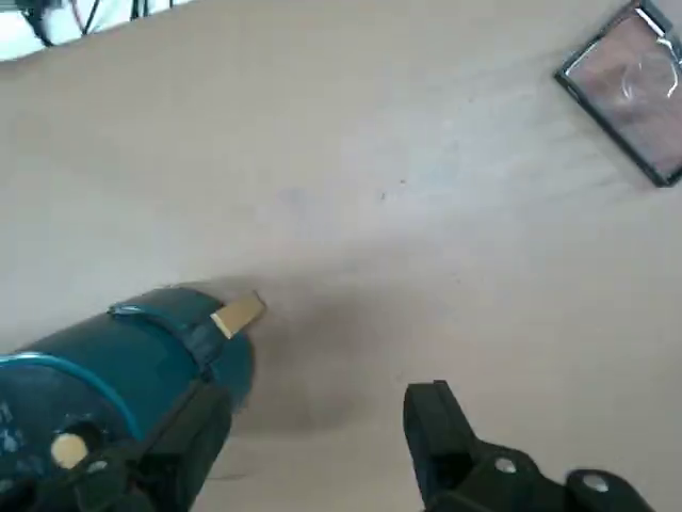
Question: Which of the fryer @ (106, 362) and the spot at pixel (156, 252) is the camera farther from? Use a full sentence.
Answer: Given the fryer @ (106, 362) and the spot at pixel (156, 252), the farther one from the lens is the spot at pixel (156, 252).

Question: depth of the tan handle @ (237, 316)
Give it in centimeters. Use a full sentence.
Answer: The camera is separated from the tan handle @ (237, 316) by 55.5 centimeters.

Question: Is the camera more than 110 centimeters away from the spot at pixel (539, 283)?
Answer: Nope

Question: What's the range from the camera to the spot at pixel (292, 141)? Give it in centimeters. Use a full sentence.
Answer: The distance between the lens and the spot at pixel (292, 141) is 57.4 centimeters.

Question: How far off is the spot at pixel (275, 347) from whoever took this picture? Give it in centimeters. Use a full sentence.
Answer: Relative to the camera, the spot at pixel (275, 347) sits at a depth of 61.5 centimeters.

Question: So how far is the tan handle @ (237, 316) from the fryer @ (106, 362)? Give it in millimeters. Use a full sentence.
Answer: The tan handle @ (237, 316) and the fryer @ (106, 362) sit about 190 millimeters from each other.

